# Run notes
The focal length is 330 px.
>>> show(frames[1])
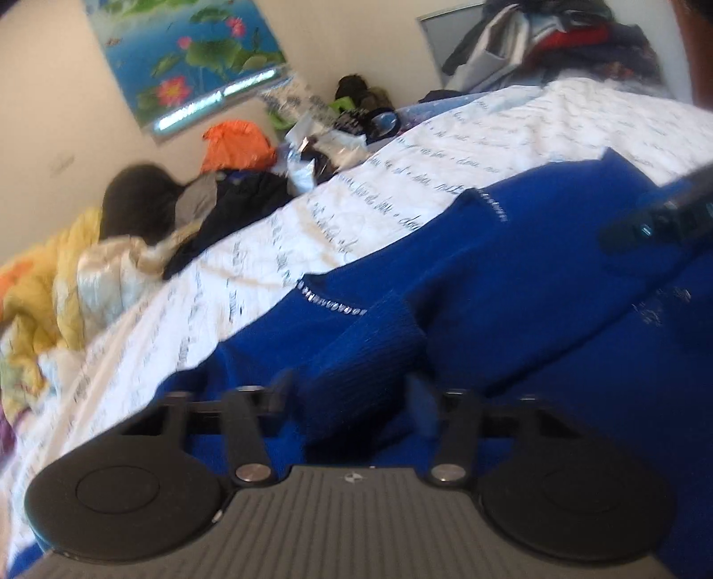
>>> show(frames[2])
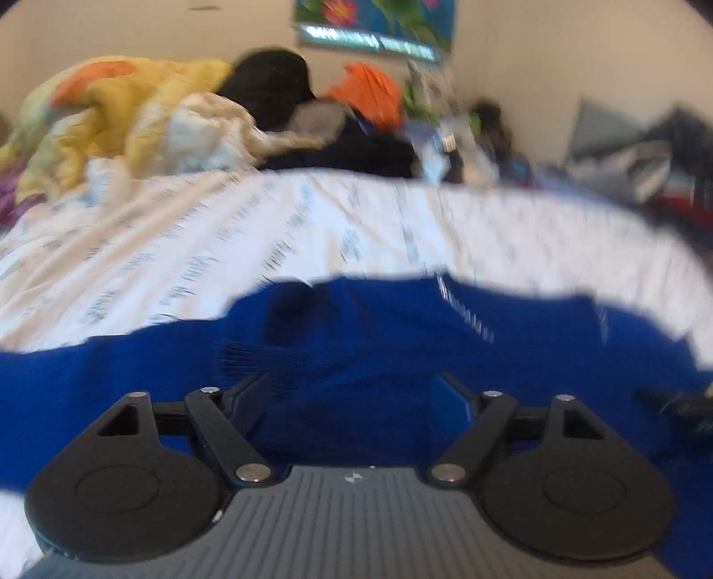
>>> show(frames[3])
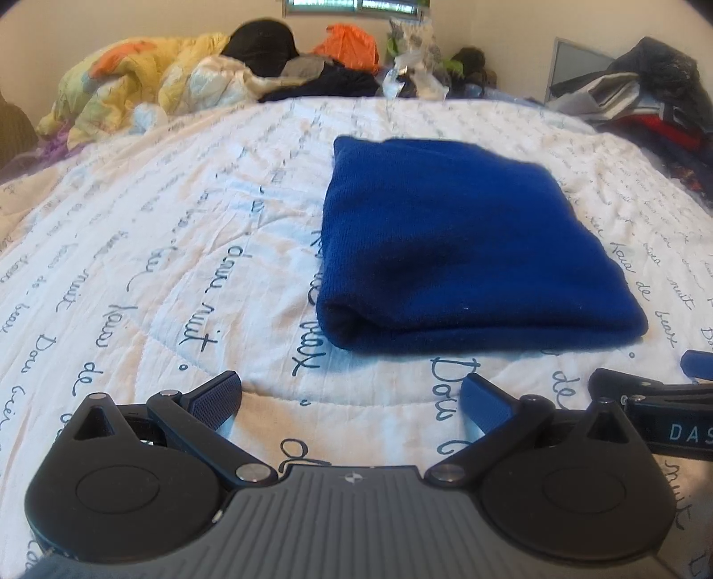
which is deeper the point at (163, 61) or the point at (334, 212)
point at (163, 61)
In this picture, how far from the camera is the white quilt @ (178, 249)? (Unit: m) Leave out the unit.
0.23
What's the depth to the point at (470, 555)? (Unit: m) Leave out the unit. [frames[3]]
0.04
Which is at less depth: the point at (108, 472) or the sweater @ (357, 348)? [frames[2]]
point at (108, 472)
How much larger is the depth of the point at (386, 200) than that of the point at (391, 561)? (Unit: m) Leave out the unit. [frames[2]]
0.41
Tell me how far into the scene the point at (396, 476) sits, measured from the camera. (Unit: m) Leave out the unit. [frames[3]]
0.06
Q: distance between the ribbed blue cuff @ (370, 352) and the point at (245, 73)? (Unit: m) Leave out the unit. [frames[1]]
2.47
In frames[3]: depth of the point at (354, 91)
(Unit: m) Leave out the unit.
0.71
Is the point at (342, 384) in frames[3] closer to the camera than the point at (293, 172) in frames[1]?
Yes.
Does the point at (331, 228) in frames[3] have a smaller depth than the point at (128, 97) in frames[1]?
Yes.
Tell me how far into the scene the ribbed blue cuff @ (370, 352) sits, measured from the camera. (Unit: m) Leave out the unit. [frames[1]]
0.15
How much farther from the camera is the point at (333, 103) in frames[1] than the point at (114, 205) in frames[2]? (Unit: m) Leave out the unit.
1.88
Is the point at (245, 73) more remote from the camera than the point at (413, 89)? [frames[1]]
No.
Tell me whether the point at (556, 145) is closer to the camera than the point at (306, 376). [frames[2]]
No.
